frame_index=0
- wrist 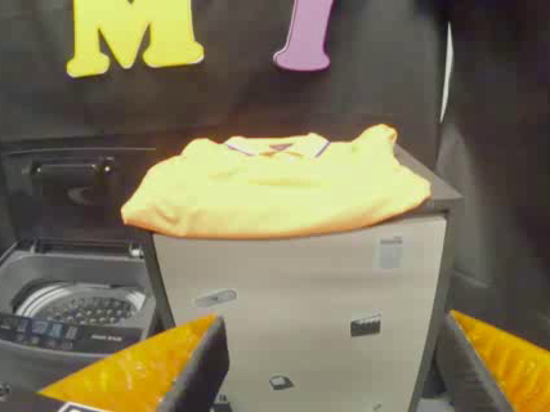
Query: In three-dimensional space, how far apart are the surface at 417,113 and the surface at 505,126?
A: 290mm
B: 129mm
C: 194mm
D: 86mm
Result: A
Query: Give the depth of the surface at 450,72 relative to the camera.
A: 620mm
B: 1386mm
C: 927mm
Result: C
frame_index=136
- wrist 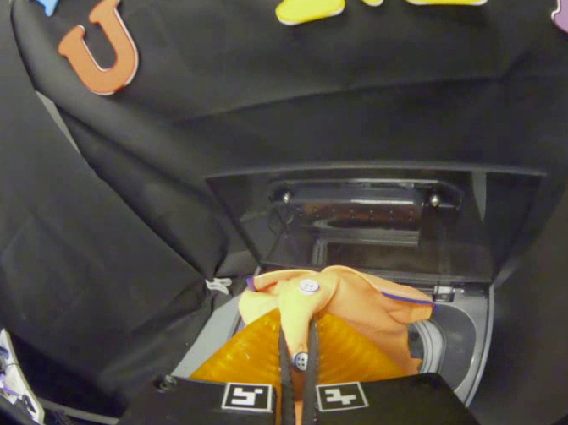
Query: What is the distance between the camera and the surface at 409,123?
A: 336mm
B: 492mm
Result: B
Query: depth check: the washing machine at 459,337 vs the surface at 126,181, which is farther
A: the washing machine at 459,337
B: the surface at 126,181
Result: B
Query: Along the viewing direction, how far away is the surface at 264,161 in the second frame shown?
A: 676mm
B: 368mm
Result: A
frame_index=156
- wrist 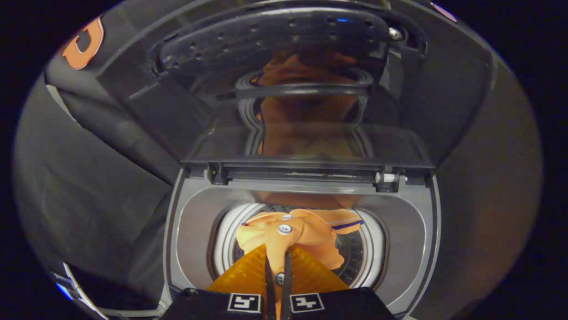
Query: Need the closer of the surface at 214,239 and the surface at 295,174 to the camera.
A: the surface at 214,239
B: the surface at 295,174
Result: B
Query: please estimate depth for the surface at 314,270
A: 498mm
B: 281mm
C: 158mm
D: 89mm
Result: D
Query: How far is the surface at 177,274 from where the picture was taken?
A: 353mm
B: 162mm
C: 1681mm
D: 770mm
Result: B
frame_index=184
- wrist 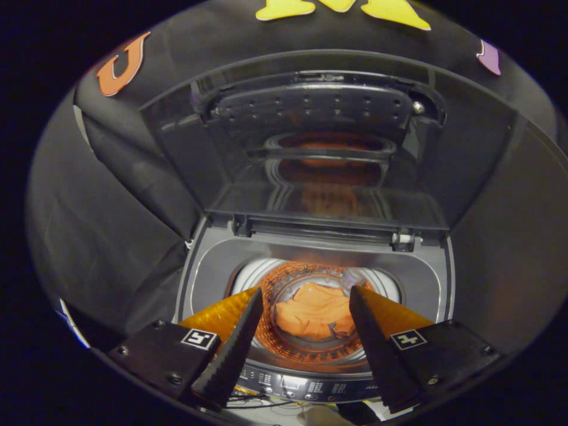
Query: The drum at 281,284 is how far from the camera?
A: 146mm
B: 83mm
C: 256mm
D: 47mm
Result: C
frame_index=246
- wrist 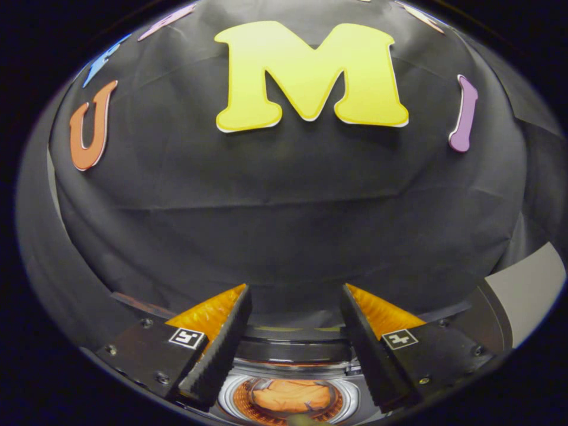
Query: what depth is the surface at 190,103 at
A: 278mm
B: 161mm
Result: A
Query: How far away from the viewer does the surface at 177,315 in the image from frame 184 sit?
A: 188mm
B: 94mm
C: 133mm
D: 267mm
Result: A
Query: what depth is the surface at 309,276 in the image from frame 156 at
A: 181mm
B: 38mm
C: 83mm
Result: C
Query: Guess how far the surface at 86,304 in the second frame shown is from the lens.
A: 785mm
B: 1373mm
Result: A
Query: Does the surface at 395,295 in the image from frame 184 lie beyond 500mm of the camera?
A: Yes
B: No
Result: B
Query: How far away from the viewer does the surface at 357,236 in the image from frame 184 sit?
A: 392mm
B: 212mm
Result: B
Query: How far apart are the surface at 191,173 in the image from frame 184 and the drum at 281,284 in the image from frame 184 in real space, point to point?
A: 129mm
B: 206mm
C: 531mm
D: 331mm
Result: B
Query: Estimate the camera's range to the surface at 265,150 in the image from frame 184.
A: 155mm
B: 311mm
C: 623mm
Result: A
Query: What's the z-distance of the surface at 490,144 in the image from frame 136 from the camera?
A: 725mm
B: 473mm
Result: B
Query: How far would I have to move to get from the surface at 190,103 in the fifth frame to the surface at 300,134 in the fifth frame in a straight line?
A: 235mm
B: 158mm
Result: A
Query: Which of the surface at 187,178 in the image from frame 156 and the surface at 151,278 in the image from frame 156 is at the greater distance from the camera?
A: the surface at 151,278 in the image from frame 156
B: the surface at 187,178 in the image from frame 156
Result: A
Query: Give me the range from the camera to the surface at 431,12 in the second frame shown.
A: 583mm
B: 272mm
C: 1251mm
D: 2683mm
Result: B
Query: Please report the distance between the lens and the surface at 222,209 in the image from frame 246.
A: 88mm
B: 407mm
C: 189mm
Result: B
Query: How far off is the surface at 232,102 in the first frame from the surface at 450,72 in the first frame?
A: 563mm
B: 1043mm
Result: A
